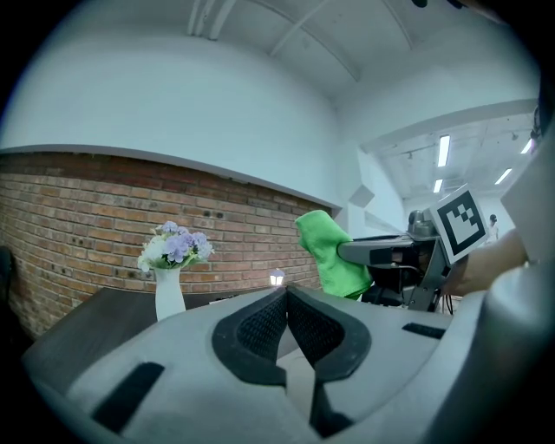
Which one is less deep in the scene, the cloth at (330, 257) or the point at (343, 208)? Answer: the cloth at (330, 257)
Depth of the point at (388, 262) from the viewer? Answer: 12.5 centimetres
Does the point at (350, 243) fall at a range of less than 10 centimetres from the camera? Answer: no
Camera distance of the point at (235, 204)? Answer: 75.7 centimetres
